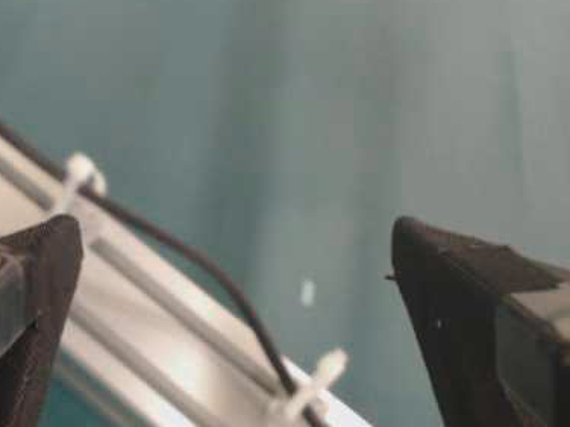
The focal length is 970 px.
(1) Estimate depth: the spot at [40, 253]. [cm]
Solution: 13.6
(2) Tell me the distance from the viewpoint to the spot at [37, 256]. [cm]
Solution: 13.4
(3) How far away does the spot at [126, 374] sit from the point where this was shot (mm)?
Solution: 367
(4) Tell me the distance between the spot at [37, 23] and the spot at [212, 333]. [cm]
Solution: 21.0
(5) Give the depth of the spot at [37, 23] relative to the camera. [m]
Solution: 0.499
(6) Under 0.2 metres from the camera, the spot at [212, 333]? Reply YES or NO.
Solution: NO
